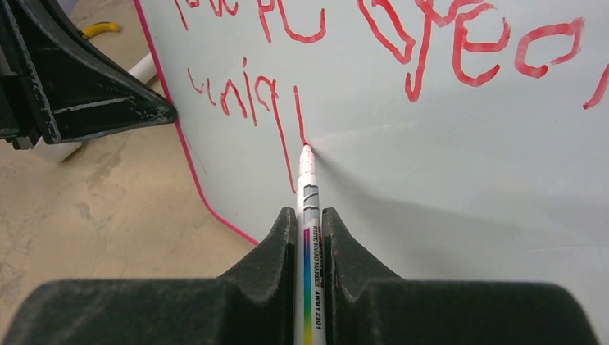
Input: Which has the larger depth value, pixel 246,263 or pixel 552,247?
Output: Pixel 552,247.
Input: Which has the larger depth value, pixel 284,285 or pixel 8,287?
Output: Pixel 8,287.
Input: Which has the larger depth value, pixel 279,11 or pixel 396,235?
Output: Pixel 396,235.
Input: Pixel 8,287 is how far from pixel 279,11?
Output: Roughly 49.7 centimetres.
